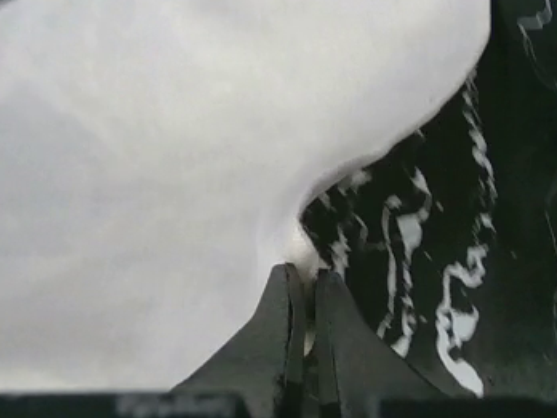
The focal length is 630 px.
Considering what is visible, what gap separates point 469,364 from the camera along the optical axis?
0.342 m

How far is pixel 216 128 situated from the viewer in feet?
1.345

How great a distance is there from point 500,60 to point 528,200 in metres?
0.082

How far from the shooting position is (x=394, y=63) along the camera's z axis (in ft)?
1.181

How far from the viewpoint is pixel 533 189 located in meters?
0.330

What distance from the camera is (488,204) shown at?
0.343 m

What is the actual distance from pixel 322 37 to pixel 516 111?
124mm

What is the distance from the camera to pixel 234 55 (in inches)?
16.07

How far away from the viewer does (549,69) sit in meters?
0.331

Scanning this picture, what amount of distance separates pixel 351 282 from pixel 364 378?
1.005 ft

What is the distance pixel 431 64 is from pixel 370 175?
0.247 ft

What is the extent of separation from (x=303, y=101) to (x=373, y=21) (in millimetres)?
63

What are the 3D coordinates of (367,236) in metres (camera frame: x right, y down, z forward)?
(0.055, 0.017, 0.382)

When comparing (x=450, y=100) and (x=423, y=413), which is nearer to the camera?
(x=423, y=413)

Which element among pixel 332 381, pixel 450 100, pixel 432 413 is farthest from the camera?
pixel 450 100

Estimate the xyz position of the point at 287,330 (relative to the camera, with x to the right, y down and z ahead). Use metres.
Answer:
(0.002, 0.020, 0.102)

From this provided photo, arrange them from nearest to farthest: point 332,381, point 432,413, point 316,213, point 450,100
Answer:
point 432,413
point 332,381
point 450,100
point 316,213

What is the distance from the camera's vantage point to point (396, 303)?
1.208ft

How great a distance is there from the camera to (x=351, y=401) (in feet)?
0.239

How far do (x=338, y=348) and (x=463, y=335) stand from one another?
0.895 feet

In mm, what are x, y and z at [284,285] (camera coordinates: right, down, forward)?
(1, 15, 127)

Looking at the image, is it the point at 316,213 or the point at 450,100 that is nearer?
the point at 450,100

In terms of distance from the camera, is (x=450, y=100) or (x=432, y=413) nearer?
(x=432, y=413)
